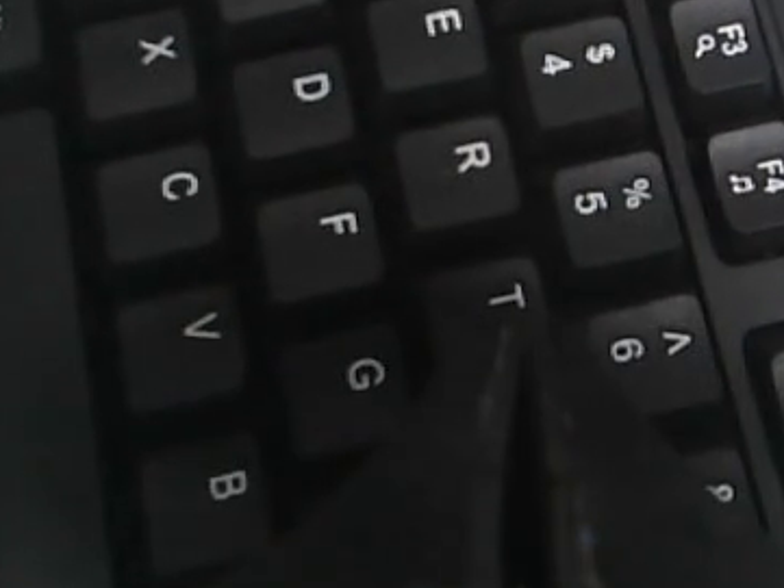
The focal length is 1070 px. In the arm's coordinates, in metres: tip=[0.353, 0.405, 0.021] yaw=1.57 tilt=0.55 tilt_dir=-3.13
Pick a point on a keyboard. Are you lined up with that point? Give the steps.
Keyboard: at (285, 27)
Spot straight below the gripper: (520, 449)
Error right in the picture ≈ -0.032 m
Error up in the picture ≈ 0.055 m
Picture right, in the arm's axes = (cos(yaw), sin(yaw)) = (cos(1.57), sin(1.57)) = (0.001, 1.000)
Picture up, in the arm's axes = (-sin(yaw), cos(yaw)) = (-1.000, 0.001)
Move = error right × picture right + error up × picture up = -0.032 × (0.001, 1.000) + 0.055 × (-1.000, 0.001) = (-0.055, -0.032) m
Goal = tip + move = (0.353, 0.405) + (-0.055, -0.032) = (0.298, 0.373) m
Distance to move = √((-0.055)² + (-0.032)²) = 0.064 m
Lined up (within 0.02 m)? 0.064 ≥ 0.02, so no
